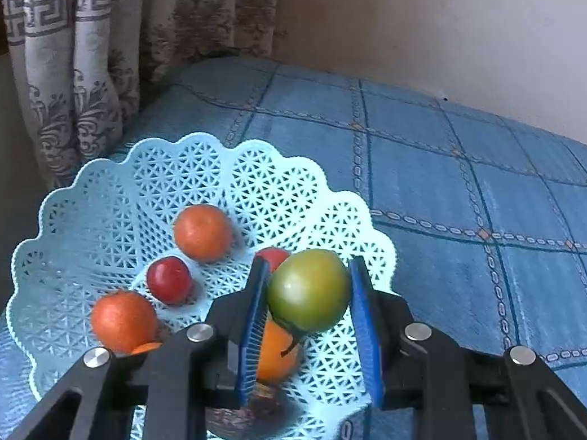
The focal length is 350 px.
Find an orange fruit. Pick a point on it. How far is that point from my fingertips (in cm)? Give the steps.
Where the fingertips would meet: at (307, 272), depth ≈ 13.1 cm
Orange fruit: at (202, 229), depth ≈ 21.2 cm
Ahead = object depth − fingertip depth = 21.2 − 13.1 = 8.1 cm
Right of the fingertips ≈ -6.7 cm
Down from the fingertips ≈ -0.5 cm
Total distance = √(ahead² + right² + down²) = √(8.1² + (-6.7)² + (-0.5)²) = 10.5 cm
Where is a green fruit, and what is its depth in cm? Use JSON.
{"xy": [308, 293], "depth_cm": 10.3}
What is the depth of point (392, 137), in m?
0.39
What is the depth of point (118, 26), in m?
0.26
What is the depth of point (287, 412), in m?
0.13
